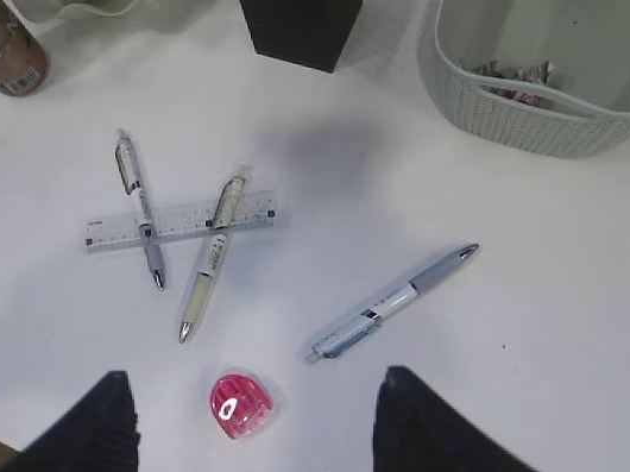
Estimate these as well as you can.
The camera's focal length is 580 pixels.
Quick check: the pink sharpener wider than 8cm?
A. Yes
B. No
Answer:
B. No
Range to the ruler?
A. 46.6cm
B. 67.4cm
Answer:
A. 46.6cm
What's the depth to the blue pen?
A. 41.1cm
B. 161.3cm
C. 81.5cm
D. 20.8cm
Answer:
A. 41.1cm
